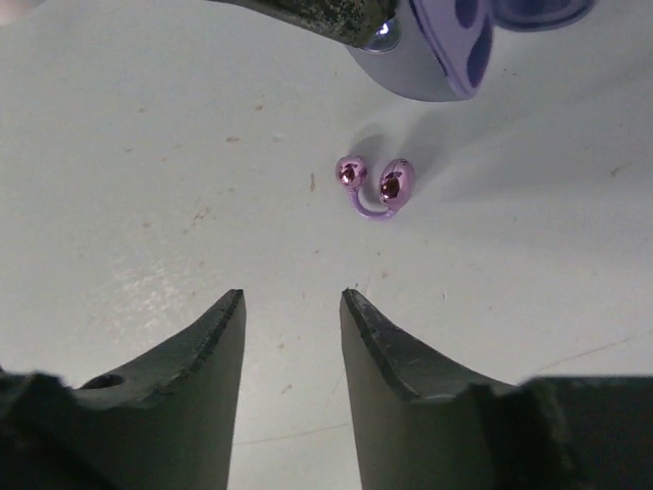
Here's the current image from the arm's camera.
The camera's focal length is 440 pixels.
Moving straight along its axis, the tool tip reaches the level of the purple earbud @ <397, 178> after four centimetres.
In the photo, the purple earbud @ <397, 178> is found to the right of the gripper.
